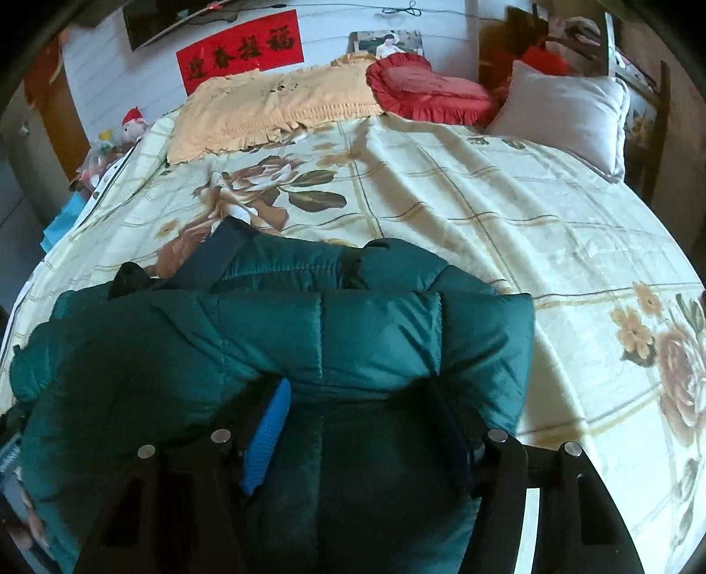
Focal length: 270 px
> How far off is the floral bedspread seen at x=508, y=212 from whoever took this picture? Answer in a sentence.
The floral bedspread seen at x=508, y=212 lies at roughly 22.5 cm from the camera.
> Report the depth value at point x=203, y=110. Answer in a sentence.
From where the picture was taken, point x=203, y=110 is about 56.0 cm away.
